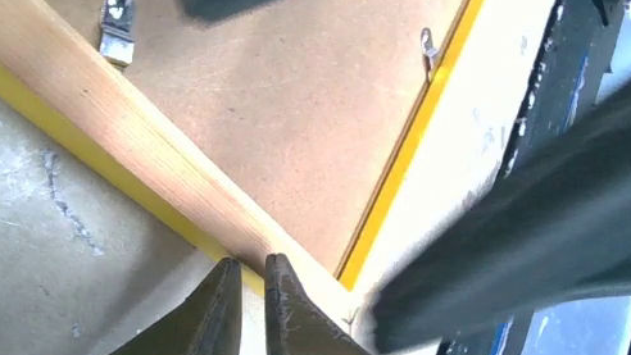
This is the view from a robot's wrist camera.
the small metal clip at x=114, y=44 offset from gripper (L/R)	left: 31 mm
remaining stroke from the fingertips to the small metal clip at x=114, y=44	24 mm
